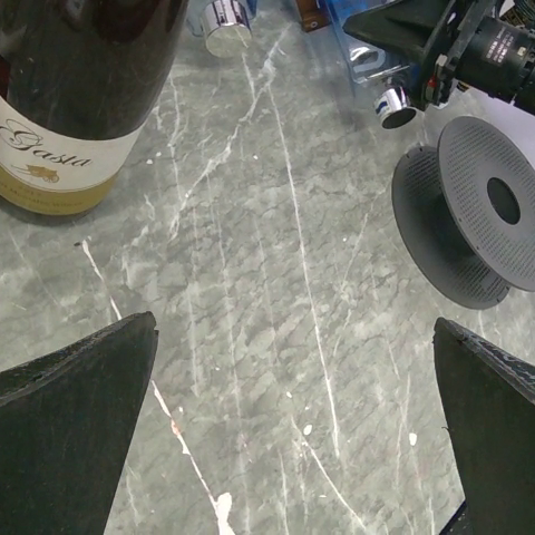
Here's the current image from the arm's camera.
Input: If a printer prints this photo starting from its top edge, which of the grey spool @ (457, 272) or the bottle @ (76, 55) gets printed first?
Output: The bottle
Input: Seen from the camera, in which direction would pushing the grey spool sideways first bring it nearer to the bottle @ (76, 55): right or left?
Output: Left
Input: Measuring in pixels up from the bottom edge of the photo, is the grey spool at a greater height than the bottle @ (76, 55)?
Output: No
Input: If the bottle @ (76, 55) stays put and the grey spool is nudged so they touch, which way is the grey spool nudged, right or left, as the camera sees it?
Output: Left
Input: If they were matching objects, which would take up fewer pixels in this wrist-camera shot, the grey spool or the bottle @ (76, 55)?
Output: The grey spool
